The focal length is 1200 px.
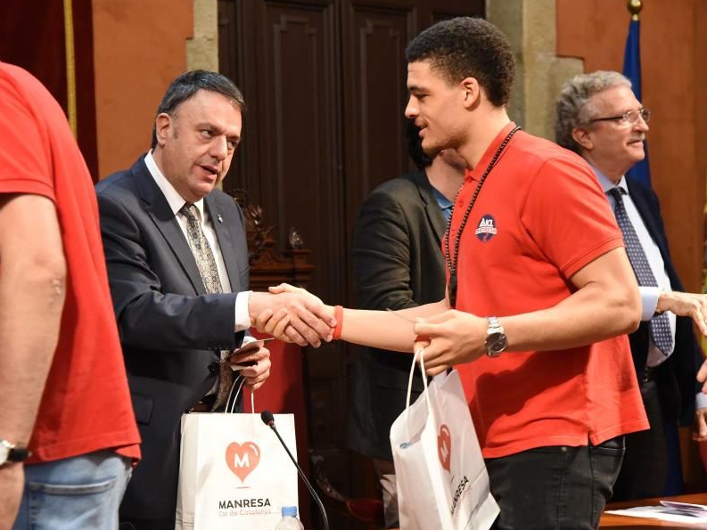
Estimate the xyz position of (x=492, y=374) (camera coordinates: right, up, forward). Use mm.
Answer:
(235, -185, 2017)

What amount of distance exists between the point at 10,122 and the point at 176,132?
1506 mm

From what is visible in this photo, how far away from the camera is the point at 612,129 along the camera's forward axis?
12.1 ft

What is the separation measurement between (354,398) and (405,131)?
1.57m

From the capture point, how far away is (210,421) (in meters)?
2.62

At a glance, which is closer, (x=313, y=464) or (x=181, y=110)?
(x=181, y=110)

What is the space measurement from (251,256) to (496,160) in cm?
190

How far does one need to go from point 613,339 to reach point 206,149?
1.25 metres

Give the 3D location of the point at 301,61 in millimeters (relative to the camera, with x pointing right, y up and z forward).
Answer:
(-195, 767, 4517)

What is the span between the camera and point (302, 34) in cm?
453

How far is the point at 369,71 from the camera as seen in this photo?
184 inches

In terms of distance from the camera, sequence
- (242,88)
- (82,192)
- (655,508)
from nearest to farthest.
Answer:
(82,192) → (655,508) → (242,88)

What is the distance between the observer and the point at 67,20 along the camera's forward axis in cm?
371

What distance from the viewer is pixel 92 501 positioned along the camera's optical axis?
151 centimetres

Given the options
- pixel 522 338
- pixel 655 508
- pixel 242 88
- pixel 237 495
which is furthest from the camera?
pixel 242 88

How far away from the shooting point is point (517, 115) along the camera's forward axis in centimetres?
485

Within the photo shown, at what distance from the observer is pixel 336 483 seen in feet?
14.9

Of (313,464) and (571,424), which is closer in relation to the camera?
(571,424)

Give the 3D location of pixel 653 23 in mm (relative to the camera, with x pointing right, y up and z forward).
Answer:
(1302, 1050, 5210)

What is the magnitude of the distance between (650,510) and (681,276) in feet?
7.04

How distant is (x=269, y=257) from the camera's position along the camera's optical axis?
12.9 feet

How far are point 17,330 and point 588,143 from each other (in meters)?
2.63

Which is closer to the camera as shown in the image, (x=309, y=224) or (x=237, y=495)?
(x=237, y=495)
